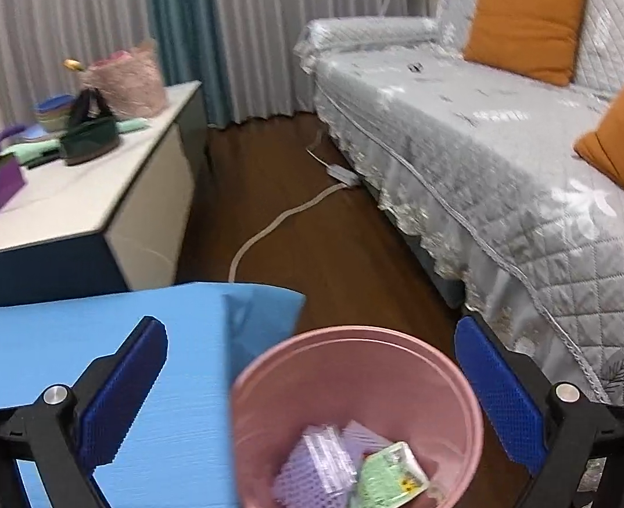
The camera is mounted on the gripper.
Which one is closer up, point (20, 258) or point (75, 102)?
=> point (20, 258)
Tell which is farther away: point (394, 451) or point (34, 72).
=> point (34, 72)
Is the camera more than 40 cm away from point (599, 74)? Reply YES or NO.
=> YES.
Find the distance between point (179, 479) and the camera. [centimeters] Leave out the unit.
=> 23.4
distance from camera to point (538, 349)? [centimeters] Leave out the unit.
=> 39.3
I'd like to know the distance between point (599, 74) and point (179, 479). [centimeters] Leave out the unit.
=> 123.4
